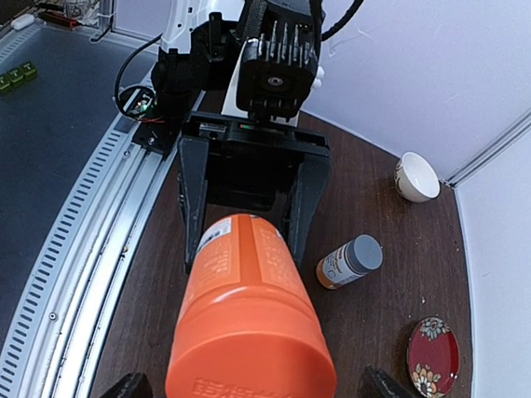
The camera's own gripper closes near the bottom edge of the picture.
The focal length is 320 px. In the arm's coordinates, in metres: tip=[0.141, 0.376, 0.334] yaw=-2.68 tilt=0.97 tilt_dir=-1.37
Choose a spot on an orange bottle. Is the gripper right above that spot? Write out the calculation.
Orange bottle: at (252, 377)
Spot straight below the gripper: (255, 390)
Gap right in the image ≈ -0.007 m
Gap up in the image ≈ 0.004 m
Image right, in the arm's axes = (cos(yaw), sin(yaw)) = (cos(-2.68), sin(-2.68)) = (-0.895, -0.445)
Image up, in the arm's axes = (-sin(yaw), cos(yaw)) = (0.445, -0.895)
Move = gap right × image right + gap up × image up = -0.007 × (-0.895, -0.445) + 0.004 × (0.445, -0.895) = (0.008, 0.000) m
Target = tip + move = (0.141, 0.376) + (0.008, 0.000) = (0.149, 0.376) m
Distance to move = √(0.008² + 0.000²) = 0.008 m
Lined up (within 0.02 m)? 0.008 < 0.02, so yes
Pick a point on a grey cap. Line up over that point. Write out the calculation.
Grey cap: at (364, 252)
Spot straight below the gripper: (255, 390)
Gap right in the image ≈ 0.235 m
Gap up in the image ≈ 0.165 m
Image right, in the arm's axes = (cos(yaw), sin(yaw)) = (cos(-2.68), sin(-2.68)) = (-0.895, -0.445)
Image up, in the arm's axes = (-sin(yaw), cos(yaw)) = (0.445, -0.895)
Move = gap right × image right + gap up × image up = 0.235 × (-0.895, -0.445) + 0.165 × (0.445, -0.895) = (-0.137, -0.252) m
Target = tip + move = (0.141, 0.376) + (-0.137, -0.252) = (0.004, 0.124) m
Distance to move = √((-0.137)² + (-0.252)²) = 0.287 m
Lined up before the move (within 0.02 m)? 0.287 ≥ 0.02, so no
